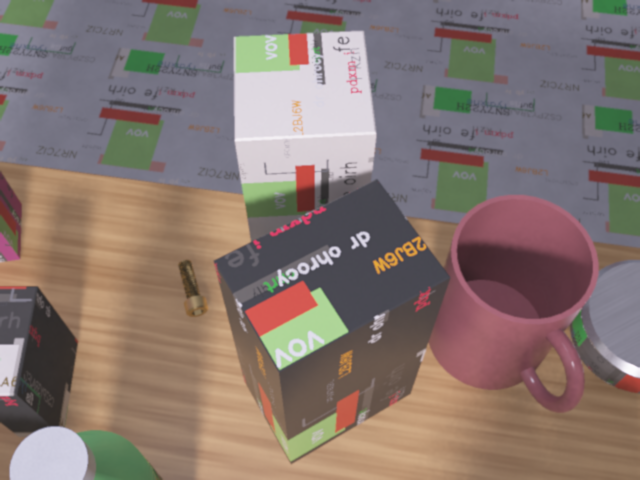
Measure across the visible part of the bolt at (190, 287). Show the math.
Physical size ≈ 4.1 cm
Opposite edges: (184, 260), (198, 315)
Apparent size = √((198 - 184)² + (315 - 260)²) = 57 px
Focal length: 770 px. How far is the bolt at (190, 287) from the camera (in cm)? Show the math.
Distance = focal length · physical size / apparent size = 770 · 4.1 / 57 = 55.4 cm
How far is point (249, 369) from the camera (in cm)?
44.1
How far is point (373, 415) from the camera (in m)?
0.498
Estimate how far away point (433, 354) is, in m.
0.519
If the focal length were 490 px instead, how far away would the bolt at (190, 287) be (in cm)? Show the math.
Distance = focal length · physical size / apparent size = 490 · 4.1 / 57 = 35.2 cm
